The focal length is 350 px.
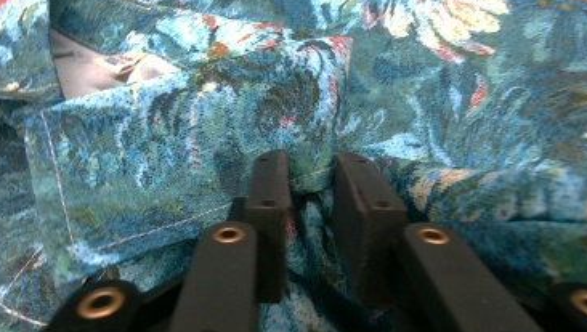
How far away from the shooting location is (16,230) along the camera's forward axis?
0.091 meters

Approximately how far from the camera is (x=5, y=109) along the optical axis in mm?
103

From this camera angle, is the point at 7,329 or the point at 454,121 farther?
the point at 454,121

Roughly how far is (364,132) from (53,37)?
128mm

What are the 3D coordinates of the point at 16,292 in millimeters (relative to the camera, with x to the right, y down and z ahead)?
(-73, 33, 89)

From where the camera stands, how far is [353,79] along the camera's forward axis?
15.2cm

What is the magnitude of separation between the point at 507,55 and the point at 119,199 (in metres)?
0.172

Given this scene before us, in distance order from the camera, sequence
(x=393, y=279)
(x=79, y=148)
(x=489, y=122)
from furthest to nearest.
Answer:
(x=489, y=122) → (x=79, y=148) → (x=393, y=279)

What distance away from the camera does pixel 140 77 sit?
12.4 cm

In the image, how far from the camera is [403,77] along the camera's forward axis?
153 mm

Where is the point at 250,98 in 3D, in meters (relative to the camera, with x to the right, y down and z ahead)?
(-0.012, -0.020, 0.100)

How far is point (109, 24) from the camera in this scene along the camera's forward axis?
5.56 inches

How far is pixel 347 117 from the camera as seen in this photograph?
14.2 centimetres

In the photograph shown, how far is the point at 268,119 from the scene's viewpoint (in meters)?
0.101

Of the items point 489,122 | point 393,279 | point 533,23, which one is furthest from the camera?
point 533,23

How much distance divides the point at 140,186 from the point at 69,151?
23 mm

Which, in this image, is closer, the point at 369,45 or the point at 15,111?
the point at 15,111

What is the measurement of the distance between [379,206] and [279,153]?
0.034 m

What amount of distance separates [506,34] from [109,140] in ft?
0.578

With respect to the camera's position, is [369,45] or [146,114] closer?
[146,114]

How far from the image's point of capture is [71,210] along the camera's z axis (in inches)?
3.54

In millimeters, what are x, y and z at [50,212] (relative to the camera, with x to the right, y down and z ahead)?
(-64, 12, 89)

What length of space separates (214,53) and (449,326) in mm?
113
